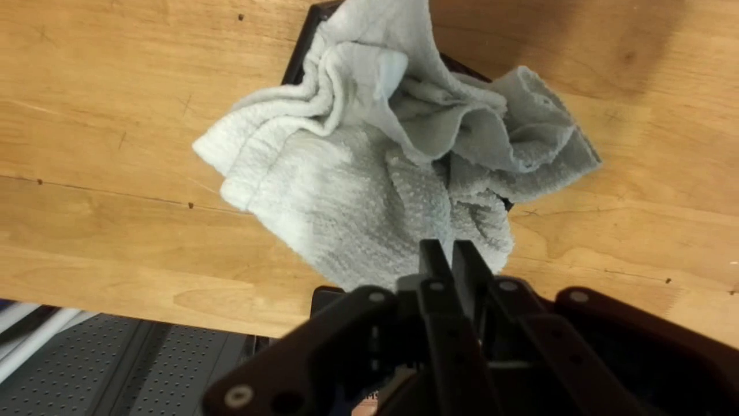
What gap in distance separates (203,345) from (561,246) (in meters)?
1.007

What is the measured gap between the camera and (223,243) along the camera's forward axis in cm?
40.3

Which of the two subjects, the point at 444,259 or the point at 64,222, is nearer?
the point at 444,259

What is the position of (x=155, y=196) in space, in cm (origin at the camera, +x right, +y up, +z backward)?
(-19.4, 1.3, -38.2)

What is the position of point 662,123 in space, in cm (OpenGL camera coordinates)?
(22.9, 6.9, -33.3)

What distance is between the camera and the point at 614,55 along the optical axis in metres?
0.311

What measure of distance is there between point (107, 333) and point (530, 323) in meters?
1.213

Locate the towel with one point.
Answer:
(357, 156)

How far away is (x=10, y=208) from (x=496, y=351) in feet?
1.512

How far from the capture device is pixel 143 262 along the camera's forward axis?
41.6 cm

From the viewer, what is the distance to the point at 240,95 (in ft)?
1.099

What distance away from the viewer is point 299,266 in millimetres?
413

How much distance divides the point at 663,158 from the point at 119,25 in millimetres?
437

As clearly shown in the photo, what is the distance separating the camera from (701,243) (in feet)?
1.254

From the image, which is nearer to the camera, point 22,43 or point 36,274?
point 22,43

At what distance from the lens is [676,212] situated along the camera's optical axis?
36.9 centimetres

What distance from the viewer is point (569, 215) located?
1.227 feet

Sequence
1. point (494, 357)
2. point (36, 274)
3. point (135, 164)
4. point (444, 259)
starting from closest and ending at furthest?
1. point (494, 357)
2. point (444, 259)
3. point (135, 164)
4. point (36, 274)
